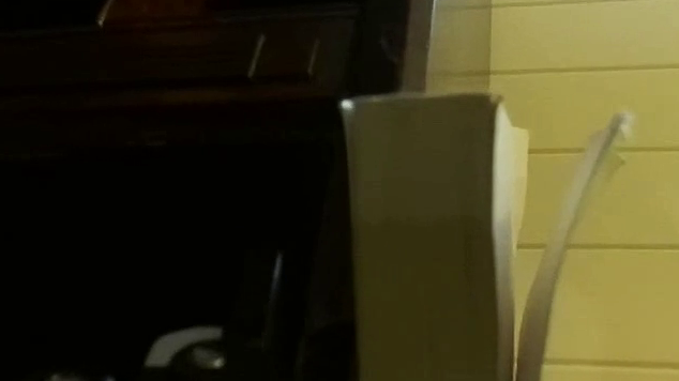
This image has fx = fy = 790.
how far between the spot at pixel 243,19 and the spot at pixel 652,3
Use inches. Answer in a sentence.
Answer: As the crow flies, the spot at pixel 243,19 to the spot at pixel 652,3 is 19.6 inches.
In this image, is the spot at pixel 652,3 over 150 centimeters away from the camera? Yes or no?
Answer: No
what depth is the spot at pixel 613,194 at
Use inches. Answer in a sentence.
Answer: The spot at pixel 613,194 is at a depth of 21.6 inches.
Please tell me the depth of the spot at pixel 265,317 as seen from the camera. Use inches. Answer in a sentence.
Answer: In this image, the depth of the spot at pixel 265,317 is roughly 5.0 inches.
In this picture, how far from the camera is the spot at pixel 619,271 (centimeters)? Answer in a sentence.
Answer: Seen from the camera, the spot at pixel 619,271 lies at a depth of 51.2 centimeters.
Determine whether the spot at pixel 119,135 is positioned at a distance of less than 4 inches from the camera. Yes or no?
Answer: No
